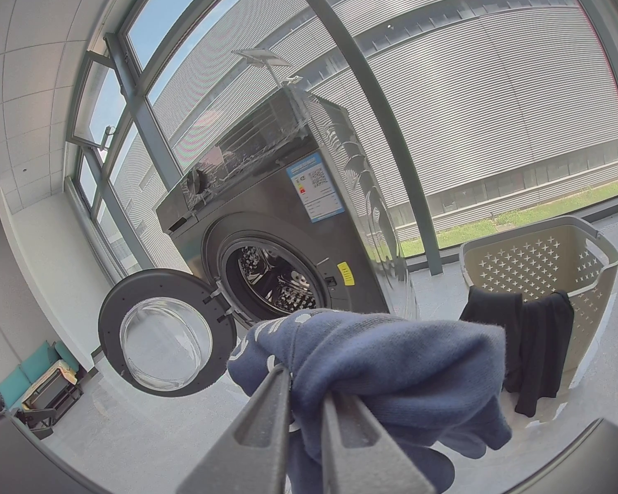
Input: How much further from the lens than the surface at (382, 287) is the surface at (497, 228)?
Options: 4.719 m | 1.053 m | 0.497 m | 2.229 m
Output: 0.497 m
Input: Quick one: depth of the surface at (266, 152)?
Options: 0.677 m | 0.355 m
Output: 0.355 m
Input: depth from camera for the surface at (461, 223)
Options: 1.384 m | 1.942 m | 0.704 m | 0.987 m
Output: 0.987 m
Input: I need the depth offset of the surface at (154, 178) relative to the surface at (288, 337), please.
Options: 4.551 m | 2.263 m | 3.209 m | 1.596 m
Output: 1.596 m
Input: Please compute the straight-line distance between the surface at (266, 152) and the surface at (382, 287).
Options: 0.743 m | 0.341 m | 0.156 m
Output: 0.341 m
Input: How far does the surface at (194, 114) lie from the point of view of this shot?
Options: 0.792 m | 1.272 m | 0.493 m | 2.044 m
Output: 1.272 m
